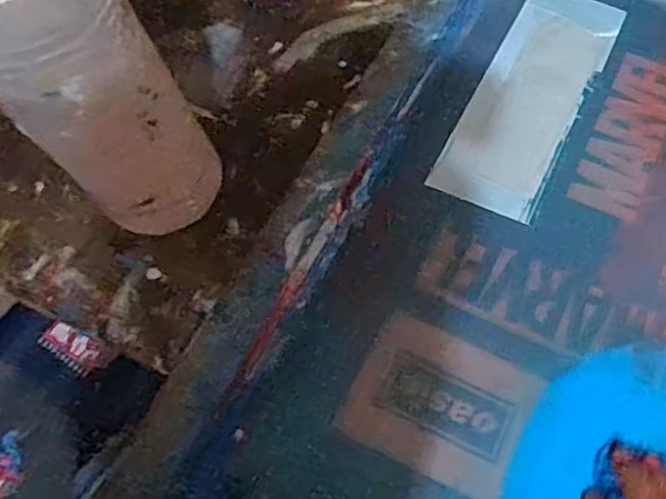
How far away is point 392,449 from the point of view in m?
0.41

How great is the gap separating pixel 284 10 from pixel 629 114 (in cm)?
29.5

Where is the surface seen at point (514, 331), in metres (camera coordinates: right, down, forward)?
(0.118, 0.053, 0.427)

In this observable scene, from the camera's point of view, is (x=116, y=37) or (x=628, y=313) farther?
(x=628, y=313)

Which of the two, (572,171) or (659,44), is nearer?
(572,171)

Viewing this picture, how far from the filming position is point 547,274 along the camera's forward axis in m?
0.44

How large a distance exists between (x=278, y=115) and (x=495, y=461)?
0.971ft

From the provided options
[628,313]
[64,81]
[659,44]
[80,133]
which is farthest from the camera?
[659,44]

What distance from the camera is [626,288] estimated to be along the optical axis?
1.402 ft

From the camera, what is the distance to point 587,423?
39.8 centimetres

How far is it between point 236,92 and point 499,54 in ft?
0.69

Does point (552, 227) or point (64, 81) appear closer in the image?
point (64, 81)

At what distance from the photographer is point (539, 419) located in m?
0.40

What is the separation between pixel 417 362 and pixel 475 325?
4.4cm

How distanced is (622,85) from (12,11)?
0.41m

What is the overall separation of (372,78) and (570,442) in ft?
0.91

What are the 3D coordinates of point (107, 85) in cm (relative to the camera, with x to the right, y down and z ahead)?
(-11.0, -8.3, 35.3)

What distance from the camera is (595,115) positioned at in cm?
48.0

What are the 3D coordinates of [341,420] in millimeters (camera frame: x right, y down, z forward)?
(8, 100, 415)

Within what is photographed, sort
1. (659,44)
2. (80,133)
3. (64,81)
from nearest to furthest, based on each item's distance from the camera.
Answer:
(64,81) < (80,133) < (659,44)

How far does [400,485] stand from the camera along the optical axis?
399 mm

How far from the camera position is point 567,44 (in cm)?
51.0

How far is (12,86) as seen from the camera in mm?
329
